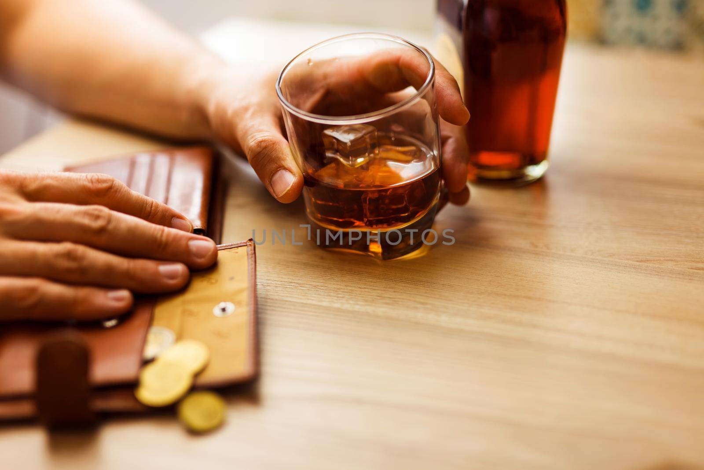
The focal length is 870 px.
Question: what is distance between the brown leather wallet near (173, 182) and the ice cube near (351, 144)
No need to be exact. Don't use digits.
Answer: twelve centimetres

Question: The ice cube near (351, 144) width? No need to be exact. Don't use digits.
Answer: three centimetres

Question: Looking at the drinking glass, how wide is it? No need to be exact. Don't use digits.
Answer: eight centimetres

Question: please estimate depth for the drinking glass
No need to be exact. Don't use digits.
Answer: forty-three centimetres

